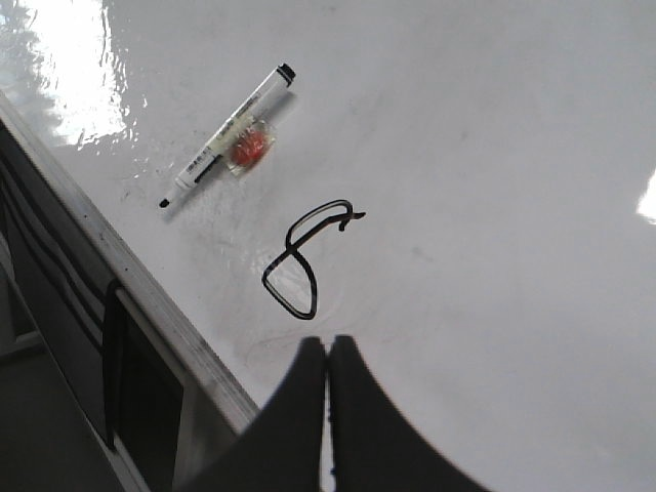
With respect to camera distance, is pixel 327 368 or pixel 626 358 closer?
pixel 327 368

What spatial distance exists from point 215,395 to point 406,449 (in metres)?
0.26

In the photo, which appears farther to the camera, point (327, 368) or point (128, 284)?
point (128, 284)

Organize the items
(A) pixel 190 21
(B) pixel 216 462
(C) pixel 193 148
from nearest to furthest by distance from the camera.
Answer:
(B) pixel 216 462 → (C) pixel 193 148 → (A) pixel 190 21

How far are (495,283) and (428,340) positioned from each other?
47mm

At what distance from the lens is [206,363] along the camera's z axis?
32.0cm

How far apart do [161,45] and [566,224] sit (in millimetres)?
388

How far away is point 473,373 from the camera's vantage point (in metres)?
0.25

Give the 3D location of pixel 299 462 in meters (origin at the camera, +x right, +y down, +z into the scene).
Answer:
(-0.004, 0.030, 0.066)

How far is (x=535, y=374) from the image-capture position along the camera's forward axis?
0.24 meters

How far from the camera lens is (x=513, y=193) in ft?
0.92

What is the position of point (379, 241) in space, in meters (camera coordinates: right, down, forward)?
(0.029, 0.004, 0.304)

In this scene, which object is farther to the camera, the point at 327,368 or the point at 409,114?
the point at 409,114

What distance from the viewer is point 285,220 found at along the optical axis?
1.113 feet

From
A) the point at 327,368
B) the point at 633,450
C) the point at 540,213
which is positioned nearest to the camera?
the point at 327,368

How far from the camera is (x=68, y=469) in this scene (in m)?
1.06

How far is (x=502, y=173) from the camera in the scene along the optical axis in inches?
11.28

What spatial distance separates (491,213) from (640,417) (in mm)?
119

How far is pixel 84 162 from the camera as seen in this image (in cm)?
45.5

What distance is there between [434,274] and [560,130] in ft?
0.35

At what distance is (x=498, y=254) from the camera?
271mm

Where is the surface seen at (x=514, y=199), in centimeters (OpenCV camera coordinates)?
(10.1, -2.0, 27.8)

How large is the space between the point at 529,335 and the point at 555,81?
0.15m
